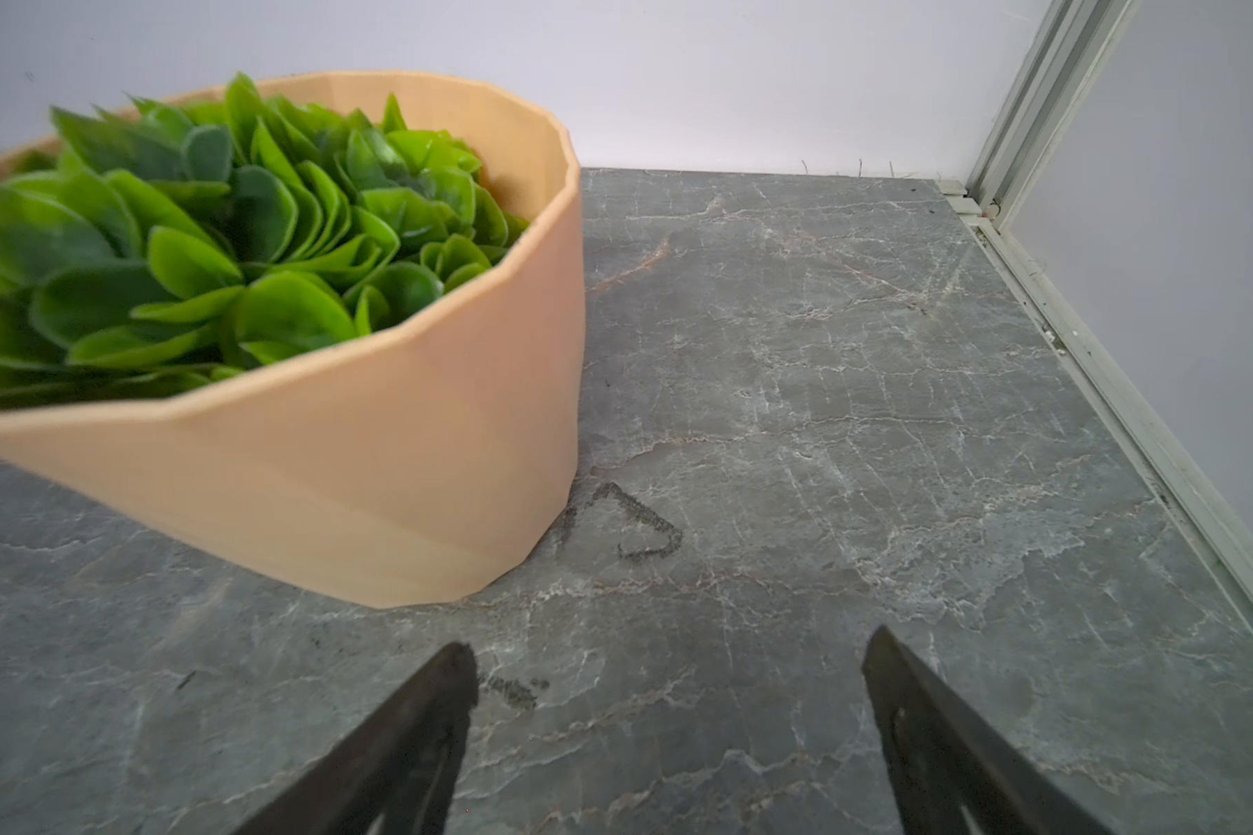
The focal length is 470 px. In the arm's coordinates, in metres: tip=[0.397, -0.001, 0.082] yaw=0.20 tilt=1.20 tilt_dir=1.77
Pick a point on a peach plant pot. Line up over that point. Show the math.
Peach plant pot: at (358, 470)
Going straight down, the gripper lands at: (668, 734)
Error right in the image ~ -0.059 m
Error up in the image ~ 0.026 m
Image right, in the arm's axes = (cos(yaw), sin(yaw)) = (cos(0.20), sin(0.20)) = (0.980, 0.199)
Image up, in the arm's axes = (-sin(yaw), cos(yaw)) = (-0.199, 0.980)
Move = error right * image right + error up * image up = -0.059 * (0.980, 0.199) + 0.026 * (-0.199, 0.980) = (-0.063, 0.014) m
Target = tip + move = (0.397, -0.001) + (-0.063, 0.014) = (0.334, 0.013) m
Length of the move = sqrt((-0.063)**2 + 0.014**2) = 0.065 m
Already lined up (within 0.02 m)? 0.065 >= 0.02, so no
